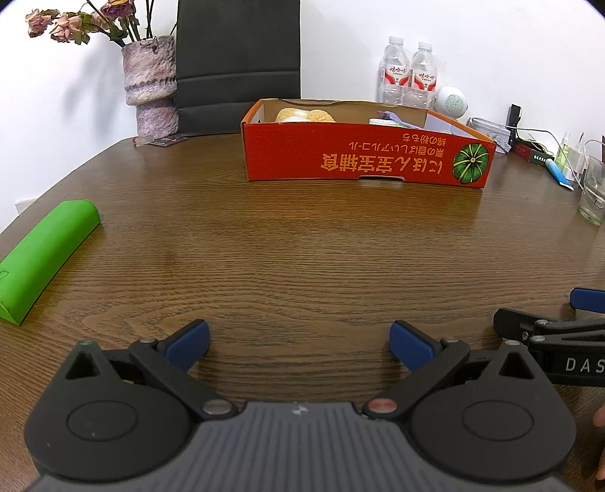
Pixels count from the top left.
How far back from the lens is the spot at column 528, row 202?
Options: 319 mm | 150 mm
319 mm
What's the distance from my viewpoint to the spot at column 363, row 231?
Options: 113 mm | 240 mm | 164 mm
240 mm
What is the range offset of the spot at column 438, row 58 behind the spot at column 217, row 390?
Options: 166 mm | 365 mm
365 mm
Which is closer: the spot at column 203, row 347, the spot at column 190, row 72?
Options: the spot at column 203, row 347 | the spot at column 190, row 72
the spot at column 203, row 347
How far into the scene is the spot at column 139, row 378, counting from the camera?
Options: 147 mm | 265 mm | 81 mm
81 mm
